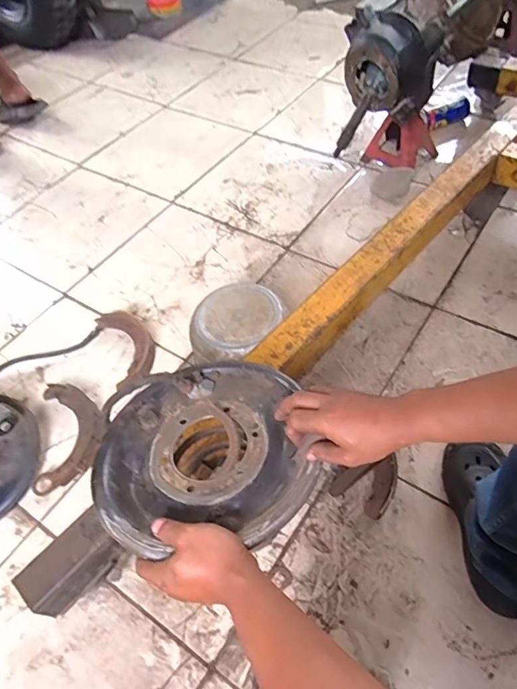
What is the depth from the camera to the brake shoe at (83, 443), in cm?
92.2
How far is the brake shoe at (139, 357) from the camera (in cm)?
104.1
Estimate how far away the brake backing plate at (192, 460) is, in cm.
55.7
